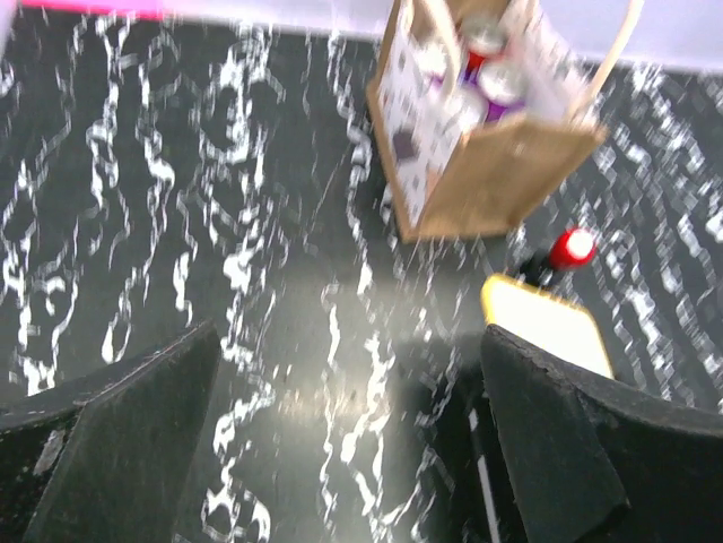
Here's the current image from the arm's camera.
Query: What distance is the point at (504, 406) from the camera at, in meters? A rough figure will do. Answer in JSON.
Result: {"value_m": 0.12}
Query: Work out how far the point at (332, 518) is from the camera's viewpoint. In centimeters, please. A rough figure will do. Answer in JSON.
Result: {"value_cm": 36}
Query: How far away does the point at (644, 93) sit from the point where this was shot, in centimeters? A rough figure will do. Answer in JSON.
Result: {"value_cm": 65}
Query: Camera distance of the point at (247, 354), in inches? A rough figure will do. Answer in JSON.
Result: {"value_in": 16}
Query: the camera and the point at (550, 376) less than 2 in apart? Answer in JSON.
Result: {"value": false}
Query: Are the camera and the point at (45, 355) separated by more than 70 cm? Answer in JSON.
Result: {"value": false}
